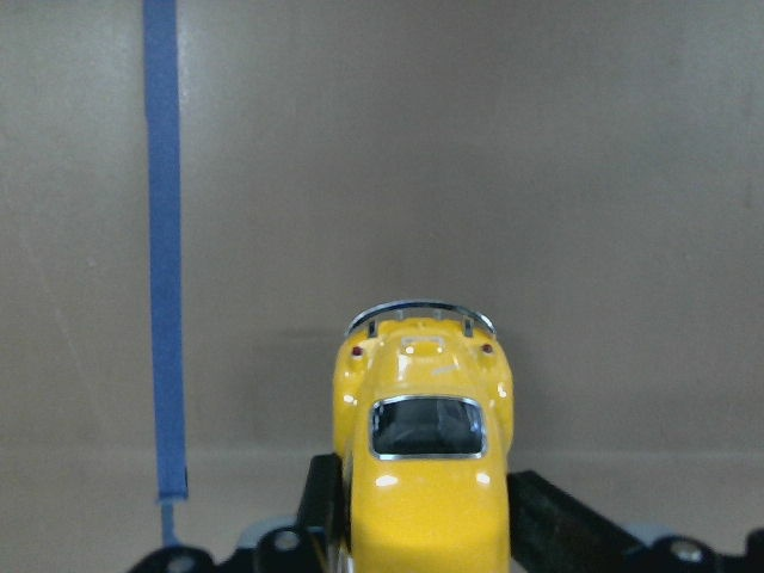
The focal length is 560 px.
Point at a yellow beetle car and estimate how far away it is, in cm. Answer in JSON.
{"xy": [423, 375], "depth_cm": 14.0}
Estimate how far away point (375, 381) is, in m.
0.143
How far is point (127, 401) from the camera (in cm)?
19.2
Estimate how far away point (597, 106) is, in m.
0.187
